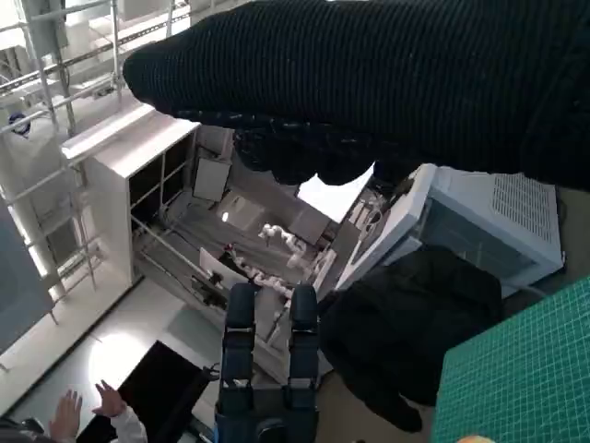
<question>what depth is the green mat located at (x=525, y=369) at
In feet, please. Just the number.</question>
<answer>1.5</answer>
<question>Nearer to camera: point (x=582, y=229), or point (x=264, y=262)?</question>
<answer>point (x=582, y=229)</answer>
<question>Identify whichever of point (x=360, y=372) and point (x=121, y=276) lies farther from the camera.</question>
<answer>point (x=121, y=276)</answer>
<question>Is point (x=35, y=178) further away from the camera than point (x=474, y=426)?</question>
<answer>Yes.</answer>
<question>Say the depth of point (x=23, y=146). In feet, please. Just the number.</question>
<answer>8.6</answer>
